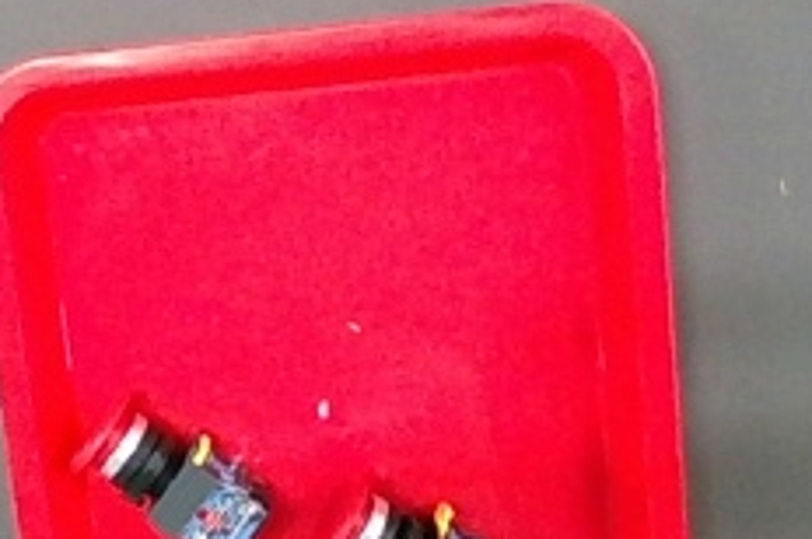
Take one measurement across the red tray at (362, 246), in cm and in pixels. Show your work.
Real size ≈ 26.8 cm
Edge pixels: (13, 475), (677, 401)
Apparent size = √((677 - 13)² + (475 - 401)²) = 668 px
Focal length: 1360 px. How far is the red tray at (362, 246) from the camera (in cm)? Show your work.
Distance = focal length × real size / apparent size = 1360 × 26.8 / 668 = 54.6 cm
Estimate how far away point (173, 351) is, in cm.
56.4
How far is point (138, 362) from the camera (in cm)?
56.6
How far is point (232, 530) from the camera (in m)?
0.542
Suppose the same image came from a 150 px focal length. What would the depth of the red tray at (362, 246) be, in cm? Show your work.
Distance = focal length × real size / apparent size = 150 × 26.8 / 668 = 6.0 cm
